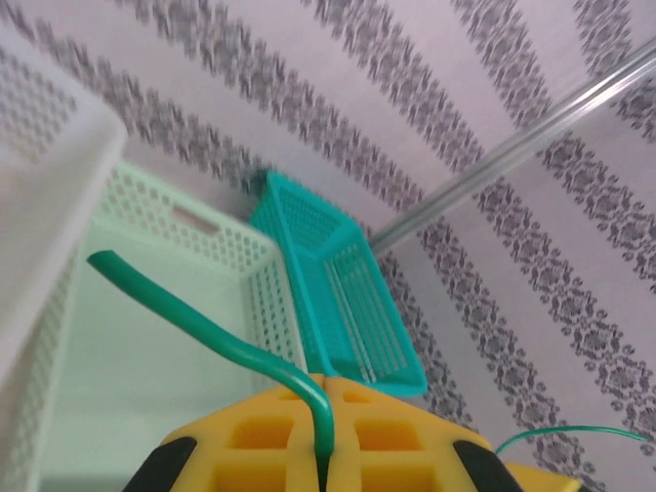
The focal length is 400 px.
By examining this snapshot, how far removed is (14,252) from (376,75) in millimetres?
474

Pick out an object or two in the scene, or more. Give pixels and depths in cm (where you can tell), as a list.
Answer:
- pale green basket (153, 338): 41.5 cm
- green cable (210, 331)

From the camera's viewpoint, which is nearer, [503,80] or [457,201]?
[503,80]

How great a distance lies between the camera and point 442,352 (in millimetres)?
750

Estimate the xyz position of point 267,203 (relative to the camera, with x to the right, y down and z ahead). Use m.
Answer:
(-0.080, -0.068, 0.600)

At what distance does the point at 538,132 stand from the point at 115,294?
73.3 cm

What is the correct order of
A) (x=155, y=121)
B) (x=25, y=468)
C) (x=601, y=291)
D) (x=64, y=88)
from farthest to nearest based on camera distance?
(x=601, y=291) > (x=155, y=121) > (x=64, y=88) > (x=25, y=468)

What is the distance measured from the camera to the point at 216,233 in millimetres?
503

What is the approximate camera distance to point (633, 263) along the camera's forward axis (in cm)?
60.4

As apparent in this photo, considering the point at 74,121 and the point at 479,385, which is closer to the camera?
the point at 74,121

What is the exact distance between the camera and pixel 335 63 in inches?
20.87

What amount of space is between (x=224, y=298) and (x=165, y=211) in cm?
14.1

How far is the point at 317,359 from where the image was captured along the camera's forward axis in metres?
0.452

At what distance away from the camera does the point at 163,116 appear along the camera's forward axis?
51.7 cm

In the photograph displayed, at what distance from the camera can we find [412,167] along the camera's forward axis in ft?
2.443

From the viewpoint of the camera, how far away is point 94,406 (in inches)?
13.13

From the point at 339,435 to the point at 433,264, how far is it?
0.779 meters

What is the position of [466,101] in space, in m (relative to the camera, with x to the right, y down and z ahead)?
(0.237, -0.240, 0.653)
